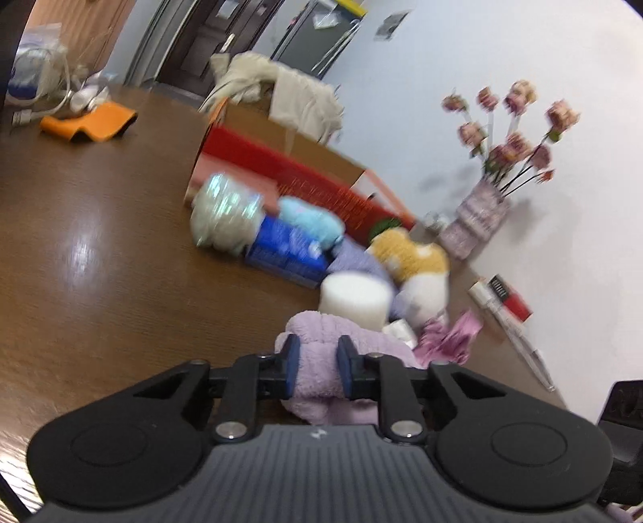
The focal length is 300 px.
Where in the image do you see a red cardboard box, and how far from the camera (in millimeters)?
[306,169], 353 millimeters

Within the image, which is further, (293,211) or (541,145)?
(541,145)

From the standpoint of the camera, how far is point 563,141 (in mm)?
630

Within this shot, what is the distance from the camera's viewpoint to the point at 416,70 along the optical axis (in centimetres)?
136.6

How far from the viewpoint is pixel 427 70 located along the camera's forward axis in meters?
1.274

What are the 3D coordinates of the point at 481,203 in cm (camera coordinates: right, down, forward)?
(45.6, -18.3, 75.3)

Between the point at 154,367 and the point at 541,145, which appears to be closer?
the point at 154,367

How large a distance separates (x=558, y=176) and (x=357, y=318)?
0.837 metres

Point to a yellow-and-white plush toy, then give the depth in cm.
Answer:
(414, 258), 34.8 cm

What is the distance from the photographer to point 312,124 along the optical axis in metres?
1.108

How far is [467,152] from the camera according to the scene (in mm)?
976

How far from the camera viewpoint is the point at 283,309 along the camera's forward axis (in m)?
0.243

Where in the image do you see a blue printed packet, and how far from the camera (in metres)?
(287, 248), 0.268 metres

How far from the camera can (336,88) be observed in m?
2.244

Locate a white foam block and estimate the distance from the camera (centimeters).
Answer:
[356, 298], 24.4 centimeters

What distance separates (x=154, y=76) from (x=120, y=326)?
191.30 inches

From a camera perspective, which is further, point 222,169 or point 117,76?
point 117,76

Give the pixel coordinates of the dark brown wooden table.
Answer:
(93, 282)

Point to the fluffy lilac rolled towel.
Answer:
[322, 342]

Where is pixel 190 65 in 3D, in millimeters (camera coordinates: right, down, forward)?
(-1942, -3018, 3418)

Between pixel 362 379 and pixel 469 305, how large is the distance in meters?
0.536

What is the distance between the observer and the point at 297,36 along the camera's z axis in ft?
7.515

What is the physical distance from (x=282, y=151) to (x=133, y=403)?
0.551 metres
